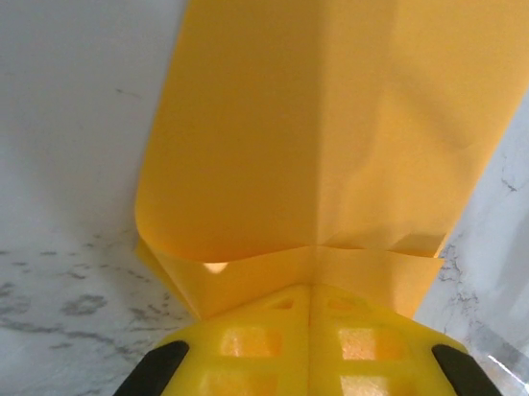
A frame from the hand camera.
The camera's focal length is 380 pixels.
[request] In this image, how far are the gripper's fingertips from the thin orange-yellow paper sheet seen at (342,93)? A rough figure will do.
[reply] 5 centimeters
